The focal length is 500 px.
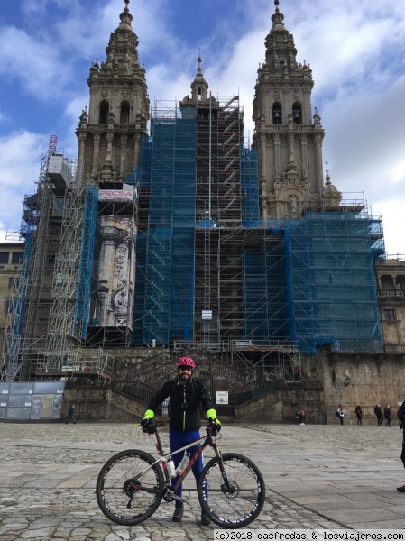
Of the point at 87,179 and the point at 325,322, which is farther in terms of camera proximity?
the point at 87,179

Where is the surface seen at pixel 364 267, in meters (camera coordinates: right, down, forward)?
(13.86, -0.27, 42.72)

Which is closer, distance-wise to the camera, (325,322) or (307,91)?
(325,322)

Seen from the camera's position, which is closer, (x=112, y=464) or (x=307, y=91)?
(x=112, y=464)

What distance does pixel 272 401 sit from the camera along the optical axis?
98.7 feet

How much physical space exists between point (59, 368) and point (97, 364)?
2.60m

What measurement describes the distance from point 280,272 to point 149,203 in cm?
1442

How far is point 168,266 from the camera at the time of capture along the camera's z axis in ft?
146

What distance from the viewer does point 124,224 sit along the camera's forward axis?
44.6 m

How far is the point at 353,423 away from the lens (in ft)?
119

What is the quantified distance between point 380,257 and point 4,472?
4610 cm

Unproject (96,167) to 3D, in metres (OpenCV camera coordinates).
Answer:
(-11.22, -10.89, 52.75)

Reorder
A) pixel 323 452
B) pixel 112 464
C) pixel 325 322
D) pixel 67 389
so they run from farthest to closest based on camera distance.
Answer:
pixel 325 322, pixel 67 389, pixel 323 452, pixel 112 464

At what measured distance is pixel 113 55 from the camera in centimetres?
6009

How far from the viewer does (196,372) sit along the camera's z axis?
106 ft

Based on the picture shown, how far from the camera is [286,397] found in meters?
30.3

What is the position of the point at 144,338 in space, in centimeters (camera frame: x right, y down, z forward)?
(-482, 569, 4178)

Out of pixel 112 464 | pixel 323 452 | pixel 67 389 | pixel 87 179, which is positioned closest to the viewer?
pixel 112 464

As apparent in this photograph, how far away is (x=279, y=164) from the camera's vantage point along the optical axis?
5316cm

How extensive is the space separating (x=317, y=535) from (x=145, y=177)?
48.3m

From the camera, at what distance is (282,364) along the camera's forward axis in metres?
39.2

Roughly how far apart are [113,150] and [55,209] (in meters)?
12.2

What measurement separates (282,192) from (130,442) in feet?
131
